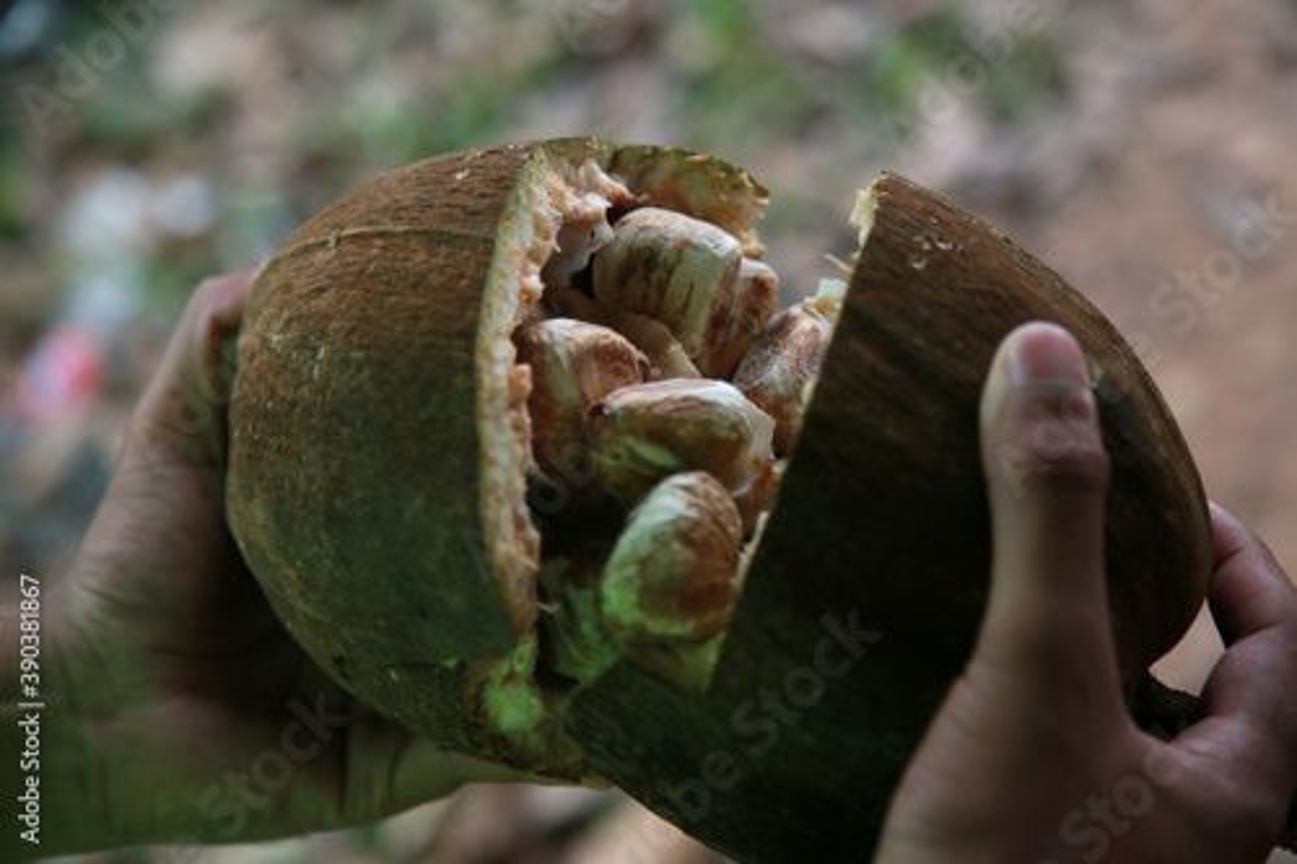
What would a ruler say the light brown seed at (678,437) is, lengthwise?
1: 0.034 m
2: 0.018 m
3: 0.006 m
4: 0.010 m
1
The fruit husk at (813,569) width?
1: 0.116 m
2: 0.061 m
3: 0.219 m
1
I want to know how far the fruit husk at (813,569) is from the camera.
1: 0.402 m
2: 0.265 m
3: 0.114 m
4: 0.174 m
2
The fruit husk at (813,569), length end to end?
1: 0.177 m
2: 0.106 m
1
